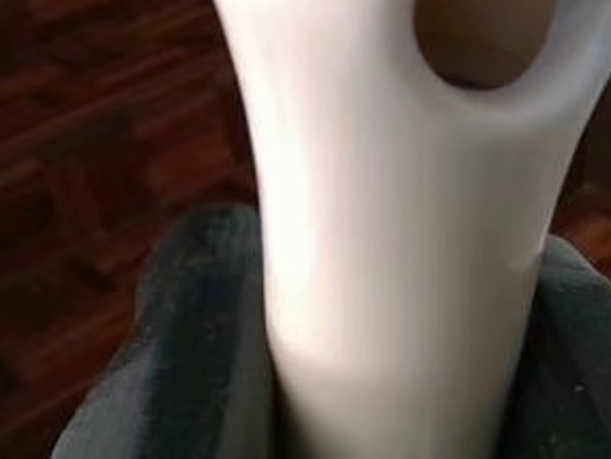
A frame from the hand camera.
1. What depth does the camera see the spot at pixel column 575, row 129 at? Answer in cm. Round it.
Depth: 6 cm.
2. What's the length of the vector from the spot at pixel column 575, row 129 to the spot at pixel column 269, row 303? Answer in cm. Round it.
Approximately 3 cm.
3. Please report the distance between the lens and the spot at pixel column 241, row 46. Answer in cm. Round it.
About 6 cm from the camera.
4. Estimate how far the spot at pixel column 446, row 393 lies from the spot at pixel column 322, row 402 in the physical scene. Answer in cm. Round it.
Best guess: 1 cm.
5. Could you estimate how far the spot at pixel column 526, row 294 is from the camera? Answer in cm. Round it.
The camera is 7 cm from the spot at pixel column 526, row 294.
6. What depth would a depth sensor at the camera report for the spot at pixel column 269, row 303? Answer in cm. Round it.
Maybe 7 cm.
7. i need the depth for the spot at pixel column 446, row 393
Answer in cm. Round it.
Roughly 7 cm from the viewpoint.
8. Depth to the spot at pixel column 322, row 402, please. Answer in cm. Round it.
It's about 7 cm away.
